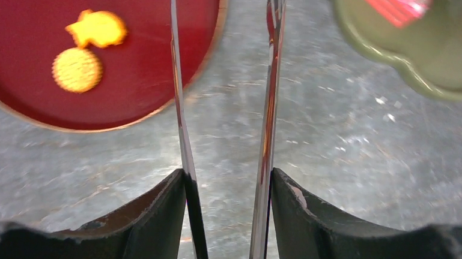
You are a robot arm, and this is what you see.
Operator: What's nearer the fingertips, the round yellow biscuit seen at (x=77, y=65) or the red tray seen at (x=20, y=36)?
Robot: I'd say the round yellow biscuit.
